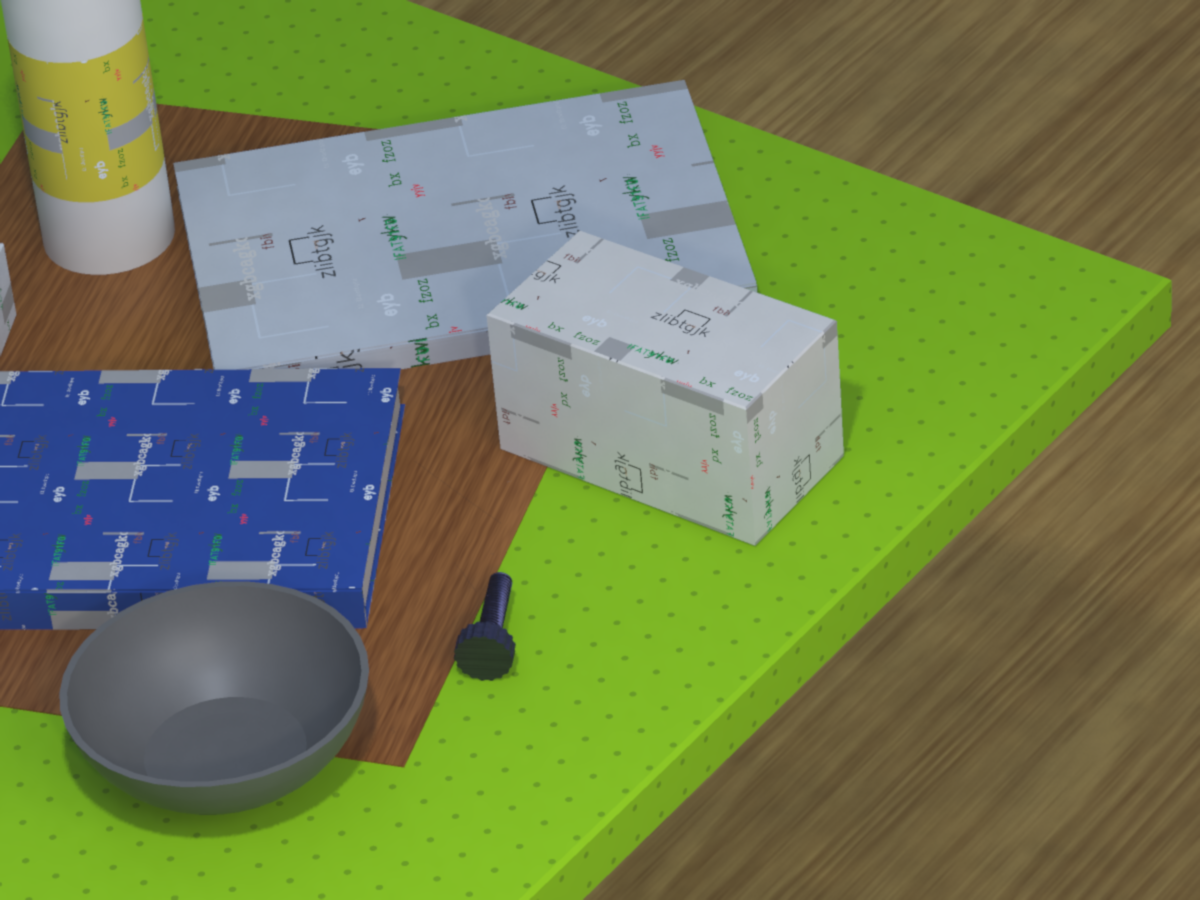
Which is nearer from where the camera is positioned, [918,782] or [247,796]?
[247,796]

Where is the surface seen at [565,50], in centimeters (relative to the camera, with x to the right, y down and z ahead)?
(-2.6, -29.5, 366.7)

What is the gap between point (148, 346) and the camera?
2.185 meters

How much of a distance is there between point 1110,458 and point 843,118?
0.436 metres

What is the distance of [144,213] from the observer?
2.219m

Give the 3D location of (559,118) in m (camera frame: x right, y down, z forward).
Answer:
(-0.019, -0.152, 2.276)

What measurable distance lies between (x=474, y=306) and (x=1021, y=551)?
1.072 metres

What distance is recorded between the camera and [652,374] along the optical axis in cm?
202.5

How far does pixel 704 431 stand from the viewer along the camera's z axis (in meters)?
2.025

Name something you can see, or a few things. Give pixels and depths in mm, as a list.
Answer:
- book [440, 225]: 2217 mm
- bowl [216, 695]: 1991 mm

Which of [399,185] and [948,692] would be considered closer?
[399,185]

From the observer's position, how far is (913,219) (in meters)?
2.220

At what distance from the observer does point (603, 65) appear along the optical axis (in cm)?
364.8

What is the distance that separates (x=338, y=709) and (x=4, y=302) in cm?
32.5

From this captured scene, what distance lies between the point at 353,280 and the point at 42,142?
0.494ft

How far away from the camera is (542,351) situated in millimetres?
2057

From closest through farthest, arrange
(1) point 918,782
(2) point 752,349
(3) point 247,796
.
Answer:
1. (3) point 247,796
2. (2) point 752,349
3. (1) point 918,782

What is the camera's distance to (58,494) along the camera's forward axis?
2.075m
